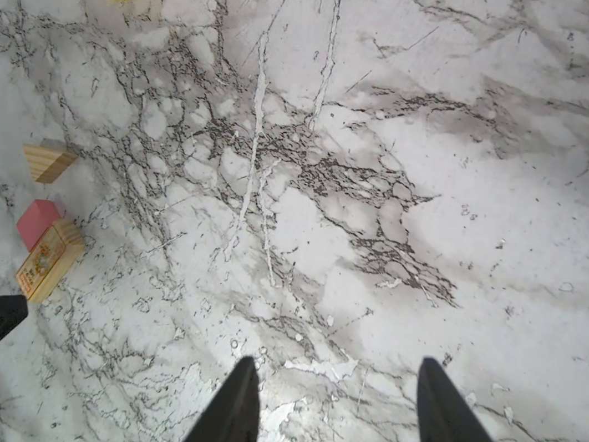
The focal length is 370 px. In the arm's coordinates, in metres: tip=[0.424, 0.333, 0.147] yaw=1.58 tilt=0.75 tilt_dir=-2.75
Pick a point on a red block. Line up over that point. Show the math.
Red block: pixel (42, 214)
Spot straight below the gripper: (408, 310)
Gap right in the picture: about -0.298 m
Gap up in the picture: about 0.061 m
Picture right, in the arm's axes = (cos(yaw), sin(yaw)) = (cos(1.58), sin(1.58)) = (-0.009, 1.000)
Picture up, in the arm's axes = (-sin(yaw), cos(yaw)) = (-1.000, -0.009)
Move = gap right * picture right + gap up * picture up = -0.298 * (-0.009, 1.000) + 0.061 * (-1.000, -0.009) = (-0.058, -0.299) m
Goal = tip + move = (0.424, 0.333) + (-0.058, -0.299) = (0.366, 0.034) m
Length of the move = sqrt((-0.058)^2 + (-0.299)^2) = 0.305 m
Lined up already (within 0.02 m)? 0.305 >= 0.02, so no
